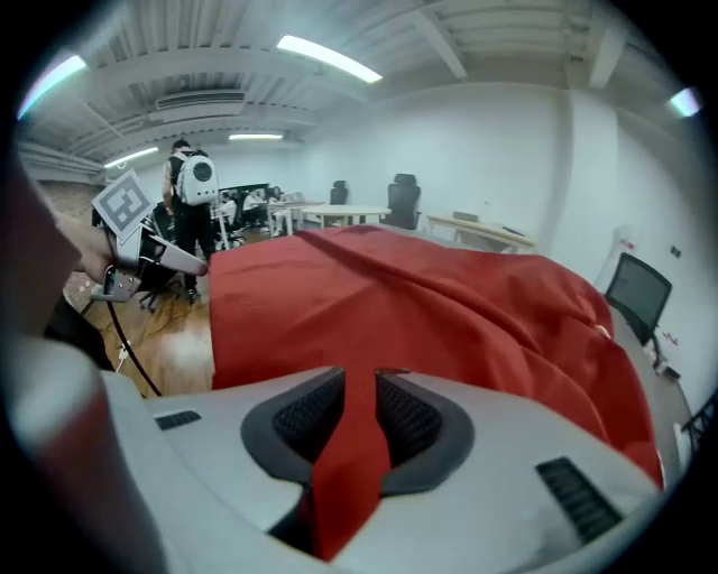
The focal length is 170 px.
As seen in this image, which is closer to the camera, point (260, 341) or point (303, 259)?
point (260, 341)

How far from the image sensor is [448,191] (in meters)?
2.078

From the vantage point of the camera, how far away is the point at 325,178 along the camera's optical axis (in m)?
3.774

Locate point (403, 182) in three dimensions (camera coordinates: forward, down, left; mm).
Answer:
(2387, -1608, -697)

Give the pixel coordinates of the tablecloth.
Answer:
(450,303)

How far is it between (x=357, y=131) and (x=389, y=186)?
152.6cm

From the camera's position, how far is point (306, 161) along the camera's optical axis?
13.342 ft

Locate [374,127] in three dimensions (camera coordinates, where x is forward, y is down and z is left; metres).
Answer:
(2.376, -2.817, -0.268)

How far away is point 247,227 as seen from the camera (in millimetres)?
4183

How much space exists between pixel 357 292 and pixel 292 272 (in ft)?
0.503

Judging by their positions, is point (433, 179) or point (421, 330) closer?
point (421, 330)

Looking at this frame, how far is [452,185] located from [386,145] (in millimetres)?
1376

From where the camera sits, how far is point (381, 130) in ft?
7.593

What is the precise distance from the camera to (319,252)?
17.51 inches

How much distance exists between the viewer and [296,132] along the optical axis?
3.868m

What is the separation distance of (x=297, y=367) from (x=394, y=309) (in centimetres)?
15.5

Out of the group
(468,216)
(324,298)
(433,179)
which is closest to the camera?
(324,298)

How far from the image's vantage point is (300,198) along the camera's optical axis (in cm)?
292.4
